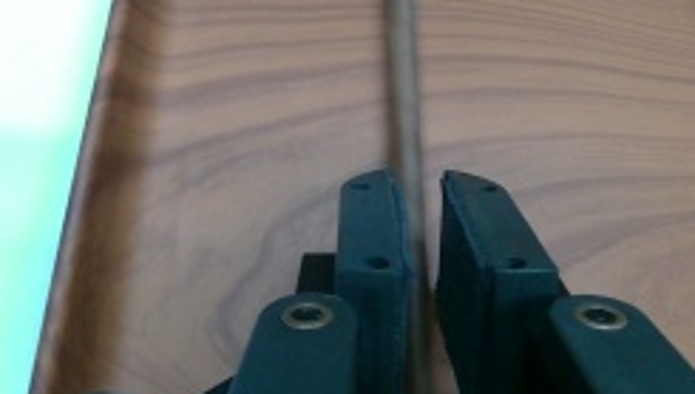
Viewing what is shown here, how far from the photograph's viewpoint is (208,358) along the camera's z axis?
0.10 meters

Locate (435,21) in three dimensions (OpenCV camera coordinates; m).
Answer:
(0.020, -0.040, 0.142)

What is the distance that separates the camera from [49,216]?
114 millimetres

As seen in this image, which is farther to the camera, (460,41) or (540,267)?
(460,41)

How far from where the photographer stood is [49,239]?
11.2cm

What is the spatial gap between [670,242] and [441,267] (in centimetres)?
5.8

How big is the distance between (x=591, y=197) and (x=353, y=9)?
0.217 ft

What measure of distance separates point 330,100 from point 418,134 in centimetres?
1.9

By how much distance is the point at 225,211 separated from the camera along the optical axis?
0.371 feet

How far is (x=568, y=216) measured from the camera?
4.82 inches

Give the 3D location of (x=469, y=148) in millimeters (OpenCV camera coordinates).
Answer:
(25, -10, 127)

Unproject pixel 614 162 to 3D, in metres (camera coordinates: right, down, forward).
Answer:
(0.058, -0.007, 0.130)

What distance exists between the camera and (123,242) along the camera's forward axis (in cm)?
10.8

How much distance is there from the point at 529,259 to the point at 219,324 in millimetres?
53

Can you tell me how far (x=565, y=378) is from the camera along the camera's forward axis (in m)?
0.06

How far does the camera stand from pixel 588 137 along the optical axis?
133mm

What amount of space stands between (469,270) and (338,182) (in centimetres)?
4.3

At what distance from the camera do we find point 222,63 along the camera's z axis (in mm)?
128

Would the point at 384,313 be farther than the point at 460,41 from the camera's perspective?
No

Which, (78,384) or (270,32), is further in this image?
(270,32)

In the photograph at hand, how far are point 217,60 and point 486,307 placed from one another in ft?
0.26

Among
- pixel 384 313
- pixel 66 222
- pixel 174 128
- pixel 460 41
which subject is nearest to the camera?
pixel 384 313

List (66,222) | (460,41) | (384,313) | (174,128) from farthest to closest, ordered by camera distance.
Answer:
(460,41)
(174,128)
(66,222)
(384,313)
